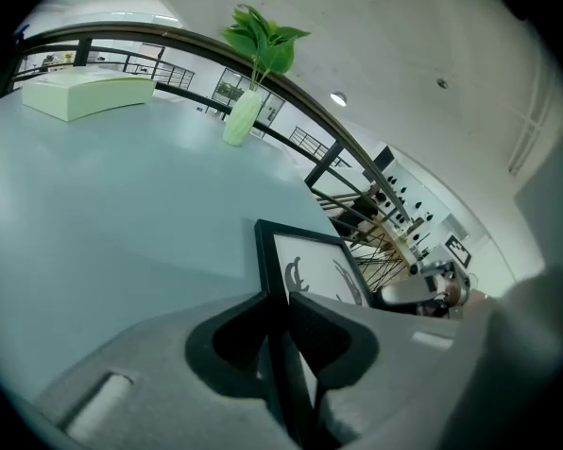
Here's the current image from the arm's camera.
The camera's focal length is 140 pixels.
Query: Camera distance of point 234,202? Roughly is fine. Tell me briefly.
Result: The camera sees point 234,202 at a depth of 7 inches.
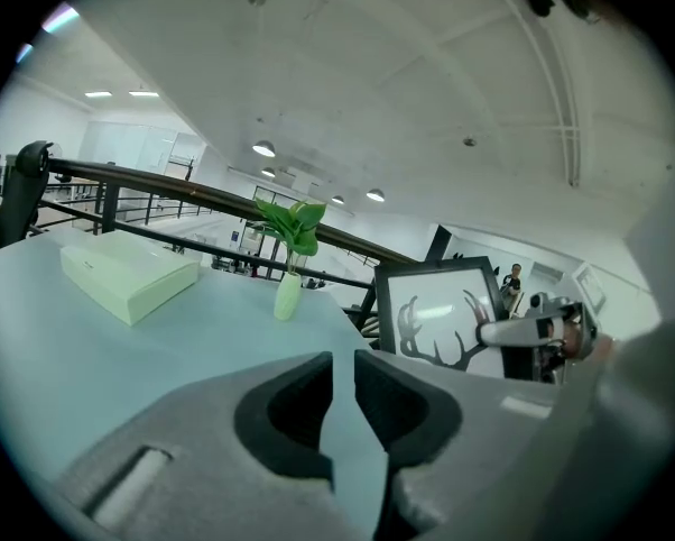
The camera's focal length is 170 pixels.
Query: Camera distance of point 419,194? Roughly is fine. Tell me briefly.
Result: The camera sees point 419,194 at a depth of 172 inches.
